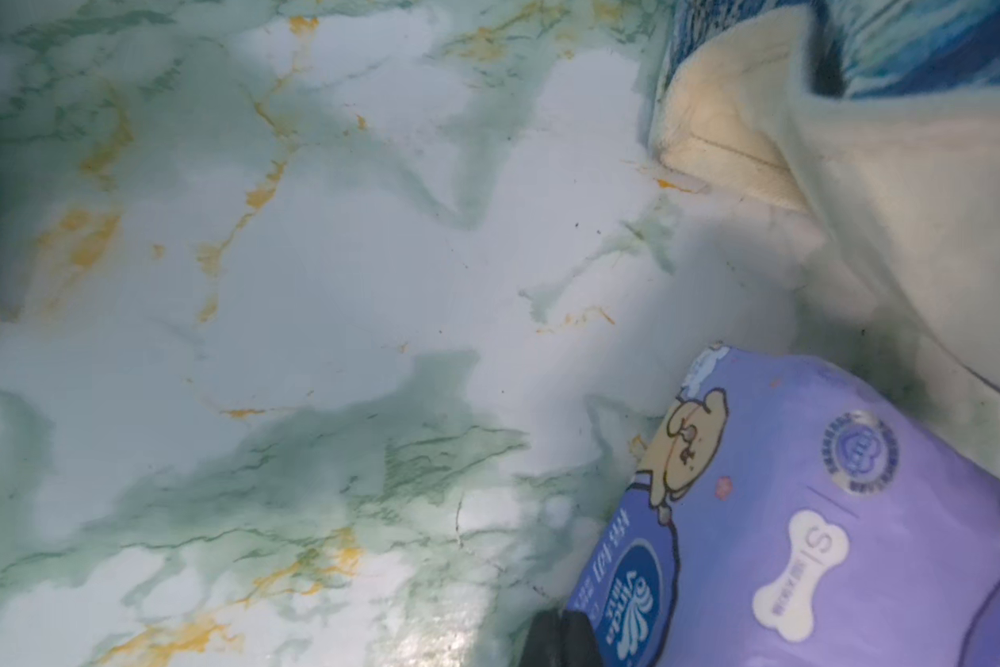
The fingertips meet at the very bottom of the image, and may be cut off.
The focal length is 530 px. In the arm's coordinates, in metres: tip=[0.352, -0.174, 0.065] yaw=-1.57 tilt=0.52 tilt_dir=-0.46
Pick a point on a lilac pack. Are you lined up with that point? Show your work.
Lilac pack: at (859, 623)
Where the gripper would land: (502, 537)
Error right in the image ≈ 0.059 m
Error up in the image ≈ -0.001 m
Image right, in the arm's axes = (cos(yaw), sin(yaw)) = (cos(-1.57), sin(-1.57)) = (0.001, -1.000)
Image up, in the arm's axes = (-sin(yaw), cos(yaw)) = (1.000, 0.001)
Move = error right · image right + error up · image up = 0.059 · (0.001, -1.000) + (-0.001) · (1.000, 0.001) = (-0.001, -0.059) m
Goal = tip + move = (0.352, -0.174) + (-0.001, -0.059) = (0.351, -0.233) m
Length of the move = √((-0.001)² + (-0.059)²) = 0.059 m
Lined up (within 0.02 m)? 0.059 ≥ 0.02, so no
